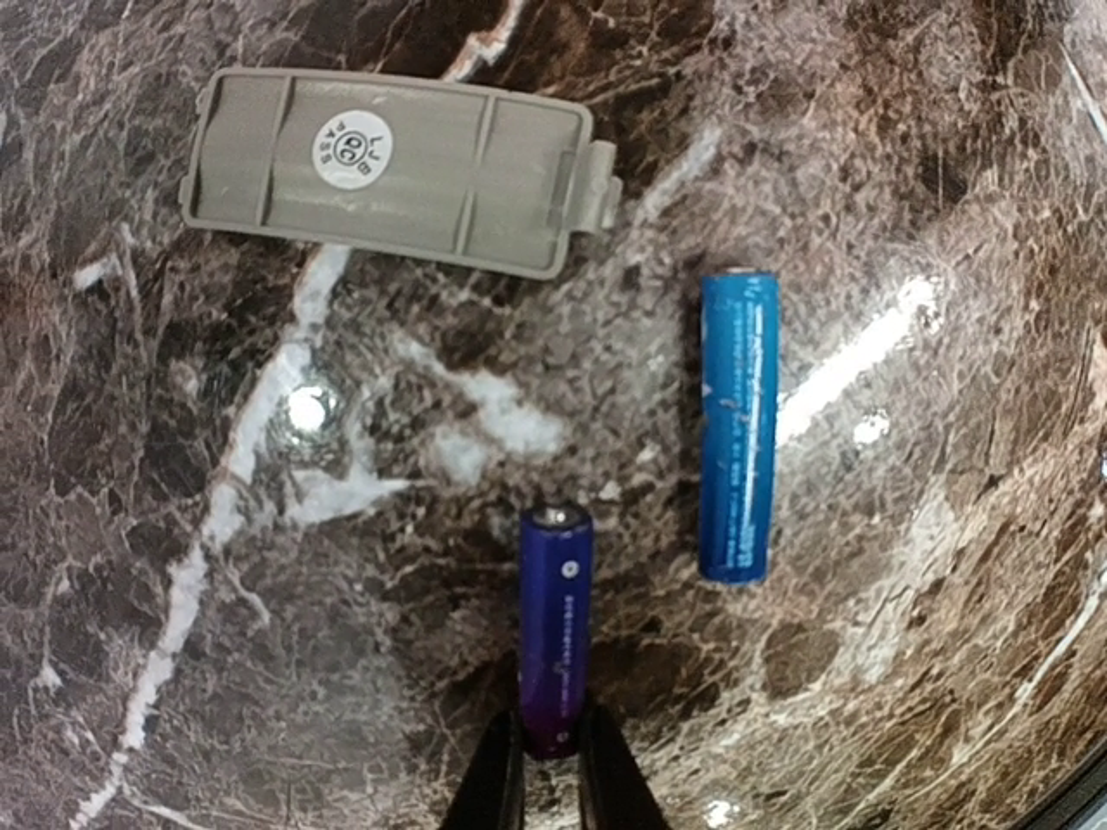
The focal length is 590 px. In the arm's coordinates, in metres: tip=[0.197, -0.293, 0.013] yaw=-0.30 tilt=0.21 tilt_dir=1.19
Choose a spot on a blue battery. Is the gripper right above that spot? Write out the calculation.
Blue battery: pixel (739, 324)
Going straight down, the gripper lands at: (553, 731)
Error right in the image: about 0.024 m
Error up in the image: about 0.068 m
Image right, in the arm's axes = (cos(yaw), sin(yaw)) = (cos(-0.30), sin(-0.30)) = (0.955, -0.296)
Image up, in the arm's axes = (-sin(yaw), cos(yaw)) = (0.296, 0.955)
Move = error right * image right + error up * image up = 0.024 * (0.955, -0.296) + 0.068 * (0.296, 0.955) = (0.043, 0.058) m
Goal = tip + move = (0.197, -0.293) + (0.043, 0.058) = (0.240, -0.235) m
Distance to move = sqrt(0.043^2 + 0.058^2) = 0.072 m
Lined up (within 0.02 m)? 0.072 >= 0.02, so no
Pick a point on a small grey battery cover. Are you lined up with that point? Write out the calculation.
Small grey battery cover: pixel (478, 177)
Going straight down, the gripper lands at: (553, 731)
Error right in the image: about -0.008 m
Error up in the image: about 0.087 m
Image right, in the arm's axes = (cos(yaw), sin(yaw)) = (cos(-0.30), sin(-0.30)) = (0.955, -0.296)
Image up, in the arm's axes = (-sin(yaw), cos(yaw)) = (0.296, 0.955)
Move = error right * image right + error up * image up = -0.008 * (0.955, -0.296) + 0.087 * (0.296, 0.955) = (0.018, 0.085) m
Goal = tip + move = (0.197, -0.293) + (0.018, 0.085) = (0.215, -0.208) m
Distance to move = sqrt(0.018^2 + 0.085^2) = 0.087 m
Lined up (within 0.02 m)? 0.087 >= 0.02, so no
